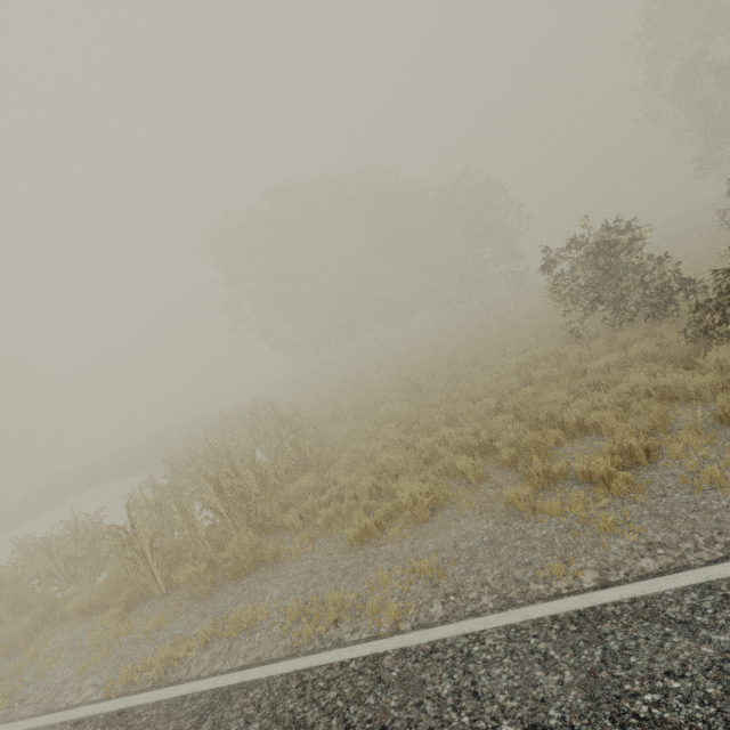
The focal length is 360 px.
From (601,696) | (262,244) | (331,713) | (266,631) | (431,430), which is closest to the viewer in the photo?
(601,696)

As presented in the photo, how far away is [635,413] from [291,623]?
23.5 ft

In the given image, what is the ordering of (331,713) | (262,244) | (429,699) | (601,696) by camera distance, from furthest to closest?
(262,244) > (331,713) > (429,699) > (601,696)

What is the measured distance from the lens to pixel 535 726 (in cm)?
277

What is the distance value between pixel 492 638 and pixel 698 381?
5.97 meters

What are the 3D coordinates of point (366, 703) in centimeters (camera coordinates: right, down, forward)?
(2, 319, 344)

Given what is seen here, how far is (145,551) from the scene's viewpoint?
714 cm

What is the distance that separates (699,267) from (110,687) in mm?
21819

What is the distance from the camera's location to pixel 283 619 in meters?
5.22

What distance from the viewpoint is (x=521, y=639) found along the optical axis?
3477mm

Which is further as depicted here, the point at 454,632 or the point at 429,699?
the point at 454,632

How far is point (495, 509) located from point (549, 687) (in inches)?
112

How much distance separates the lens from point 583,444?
21.6 ft

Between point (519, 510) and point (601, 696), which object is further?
point (519, 510)

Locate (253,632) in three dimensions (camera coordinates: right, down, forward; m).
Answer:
(-1.59, 3.82, 5.21)

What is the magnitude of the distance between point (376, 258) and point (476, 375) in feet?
77.0

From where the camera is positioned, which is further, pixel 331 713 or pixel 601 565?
pixel 601 565

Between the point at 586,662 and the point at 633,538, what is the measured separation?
5.95ft

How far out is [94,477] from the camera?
77.7ft

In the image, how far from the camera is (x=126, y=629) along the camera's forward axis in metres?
6.39

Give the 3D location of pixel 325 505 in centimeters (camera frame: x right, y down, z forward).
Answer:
(-88, 314, 815)

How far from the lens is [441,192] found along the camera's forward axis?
31859 mm
